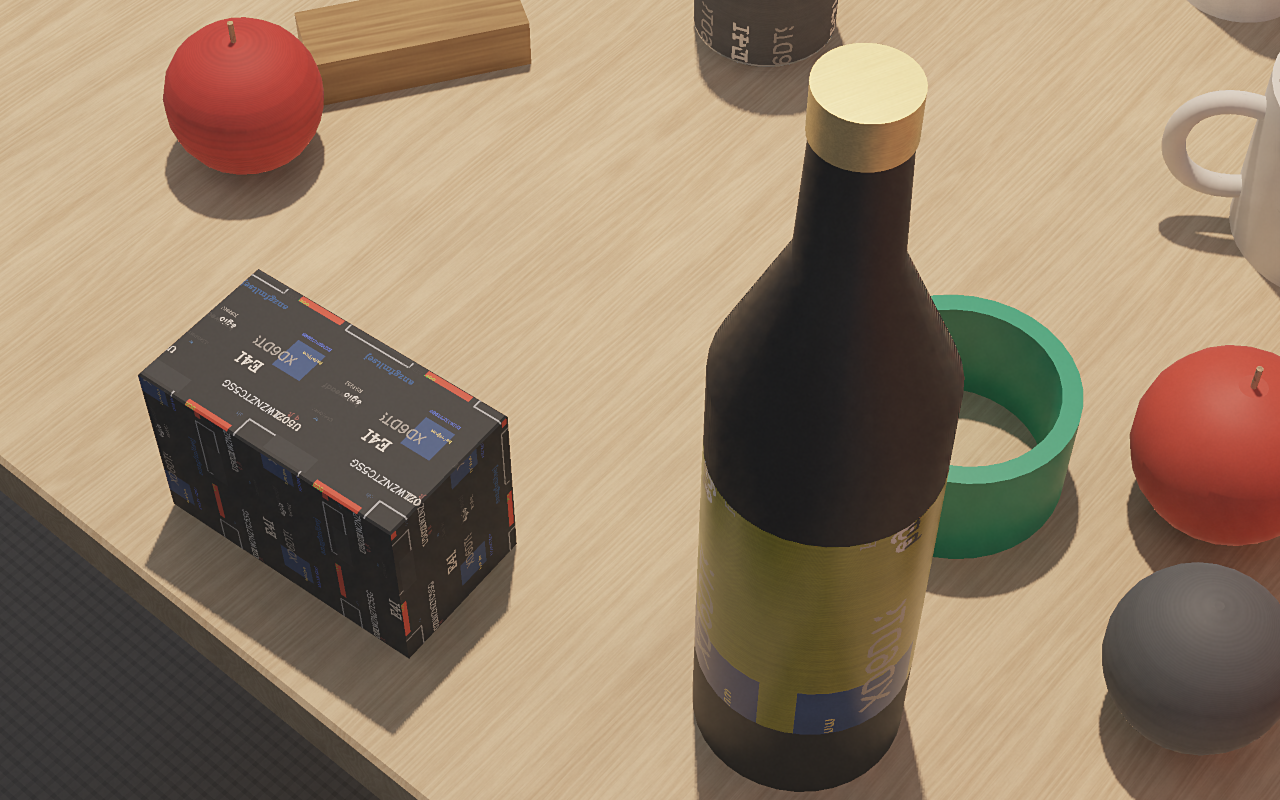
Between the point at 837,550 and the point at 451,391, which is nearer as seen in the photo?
the point at 837,550

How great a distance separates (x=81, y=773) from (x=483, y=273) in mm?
690

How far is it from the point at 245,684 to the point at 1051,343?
33.1 centimetres

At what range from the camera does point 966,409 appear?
86.7 cm

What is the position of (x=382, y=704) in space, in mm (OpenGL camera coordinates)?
(-93, -110, -781)

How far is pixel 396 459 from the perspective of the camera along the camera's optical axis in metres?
0.750

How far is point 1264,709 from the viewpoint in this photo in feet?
2.391

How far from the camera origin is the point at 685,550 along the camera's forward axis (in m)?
0.823

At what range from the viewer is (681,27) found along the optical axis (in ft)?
3.309

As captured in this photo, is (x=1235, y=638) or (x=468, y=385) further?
(x=468, y=385)

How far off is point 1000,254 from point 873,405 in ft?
1.092

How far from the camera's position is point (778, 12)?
3.153 feet

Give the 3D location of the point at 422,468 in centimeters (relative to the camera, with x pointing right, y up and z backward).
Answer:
(-7.5, -2.4, -74.8)

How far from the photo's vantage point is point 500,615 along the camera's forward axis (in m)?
0.805

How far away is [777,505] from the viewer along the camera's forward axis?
0.633 meters

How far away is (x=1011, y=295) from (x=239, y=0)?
1.280ft
